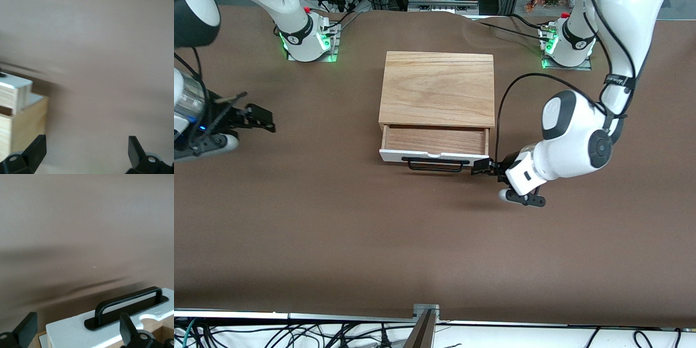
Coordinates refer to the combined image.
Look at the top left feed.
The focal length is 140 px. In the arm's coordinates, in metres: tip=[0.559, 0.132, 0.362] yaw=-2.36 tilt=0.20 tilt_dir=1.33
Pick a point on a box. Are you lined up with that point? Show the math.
Box: pixel (2, 134)
Spot straight below the gripper: (110, 82)
Offset right in the picture ≈ -0.291 m
Offset up in the picture ≈ -0.118 m
Picture right, in the arm's axes = (cos(yaw), sin(yaw)) = (cos(-2.36), sin(-2.36)) = (-0.710, -0.704)
Picture up, in the arm's axes = (-sin(yaw), cos(yaw)) = (0.704, -0.710)
Move = offset right * picture right + offset up * picture up = -0.291 * (-0.710, -0.704) + (-0.118) * (0.704, -0.710) = (0.124, 0.289) m
Target = tip + move = (0.559, 0.132) + (0.124, 0.289) = (0.683, 0.421) m
Length of the move = sqrt(0.124^2 + 0.289^2) = 0.314 m
Lined up (within 0.02 m)? 0.314 >= 0.02, so no
